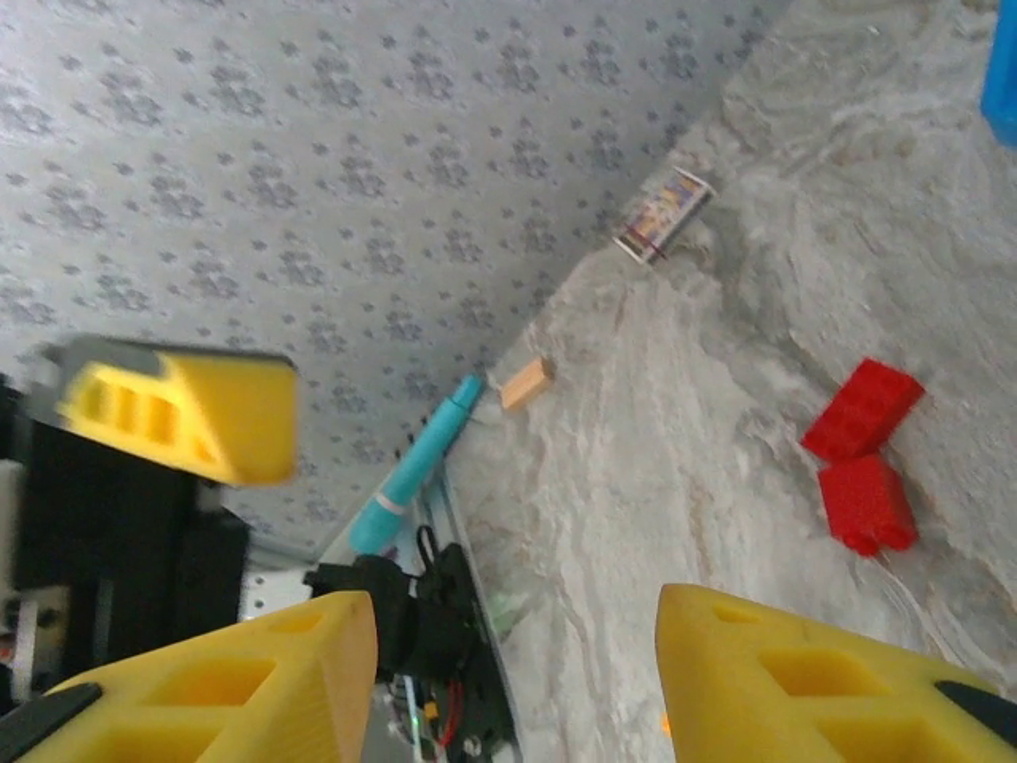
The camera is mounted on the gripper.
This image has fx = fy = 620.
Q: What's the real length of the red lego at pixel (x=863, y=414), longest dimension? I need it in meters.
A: I'd put the red lego at pixel (x=863, y=414) at 0.062 metres.
